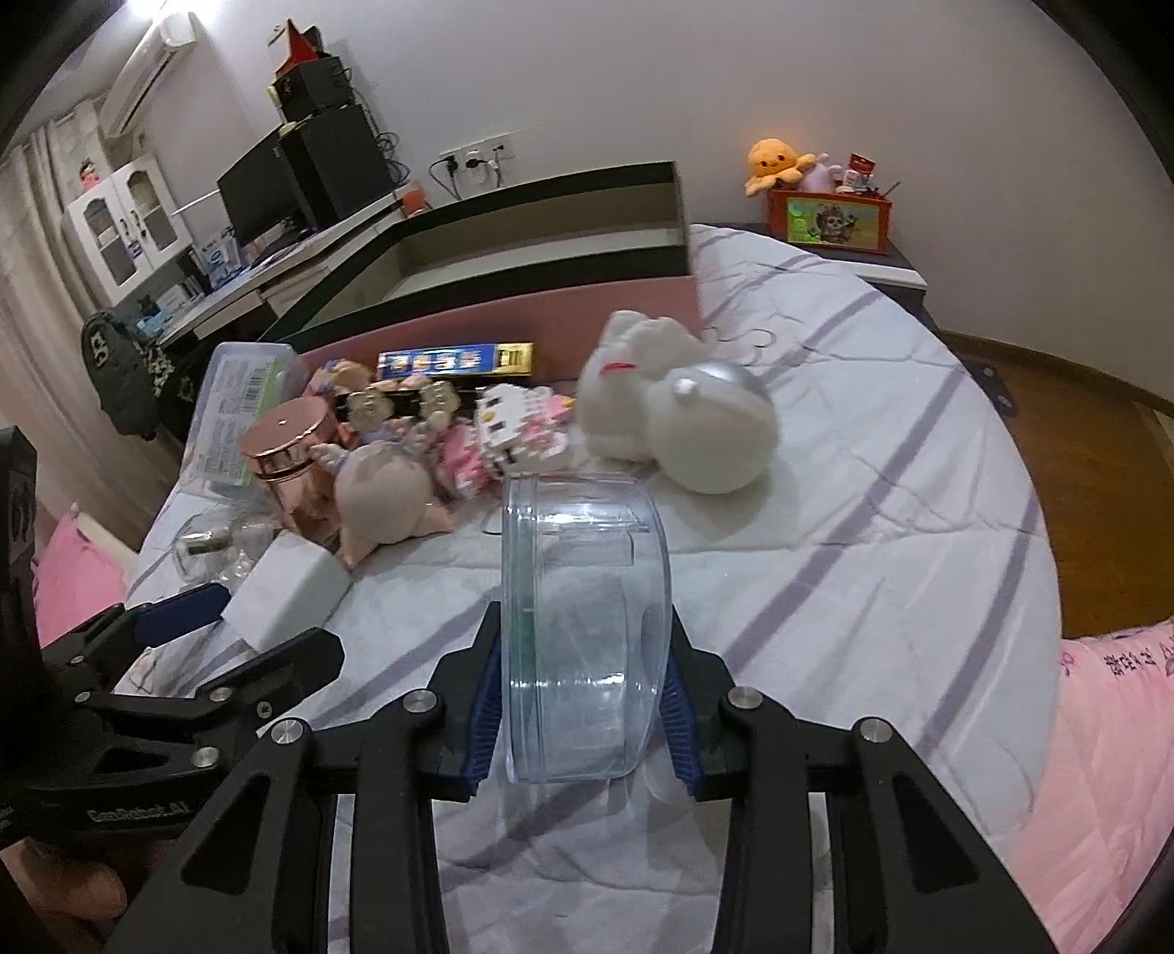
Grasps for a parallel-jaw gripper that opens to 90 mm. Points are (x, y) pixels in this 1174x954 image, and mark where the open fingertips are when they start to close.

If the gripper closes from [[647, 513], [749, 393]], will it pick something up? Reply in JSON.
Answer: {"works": true}

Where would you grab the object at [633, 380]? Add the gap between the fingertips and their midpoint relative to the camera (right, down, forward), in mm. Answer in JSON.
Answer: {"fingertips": [[566, 416], [796, 432]], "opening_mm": 83, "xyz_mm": [34, -28, 153]}

